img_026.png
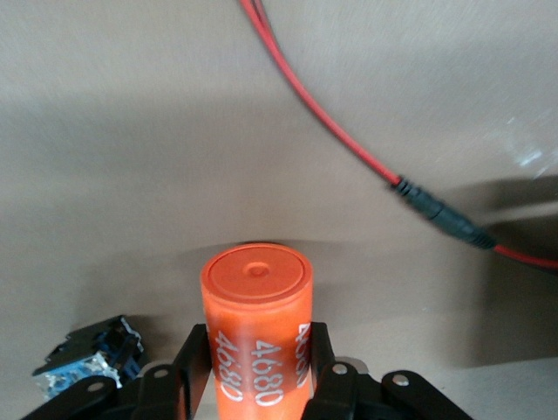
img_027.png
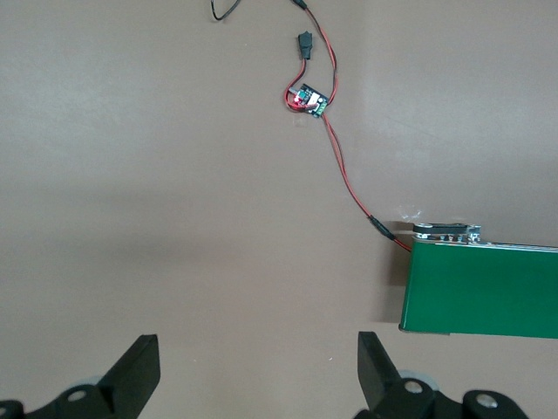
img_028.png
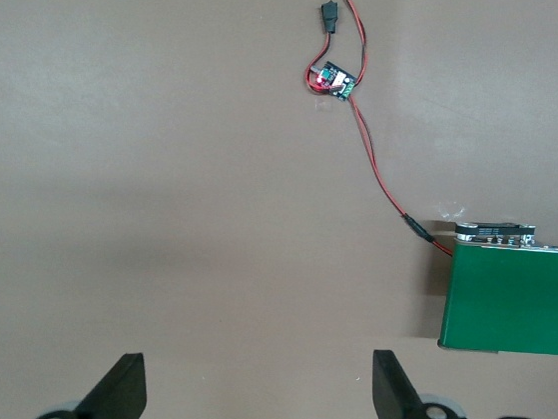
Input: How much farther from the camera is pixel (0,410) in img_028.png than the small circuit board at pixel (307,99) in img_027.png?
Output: 10.4cm
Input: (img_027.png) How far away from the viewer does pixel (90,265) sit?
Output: ~58.2cm
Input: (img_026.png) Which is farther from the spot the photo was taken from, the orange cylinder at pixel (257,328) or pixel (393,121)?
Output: pixel (393,121)
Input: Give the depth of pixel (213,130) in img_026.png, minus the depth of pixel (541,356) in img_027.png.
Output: -49.8cm
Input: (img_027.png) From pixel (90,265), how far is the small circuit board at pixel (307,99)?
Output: ~46.3cm
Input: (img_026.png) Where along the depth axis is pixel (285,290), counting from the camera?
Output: ~12.5cm
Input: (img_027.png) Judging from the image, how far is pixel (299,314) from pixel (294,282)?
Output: ~6.3cm
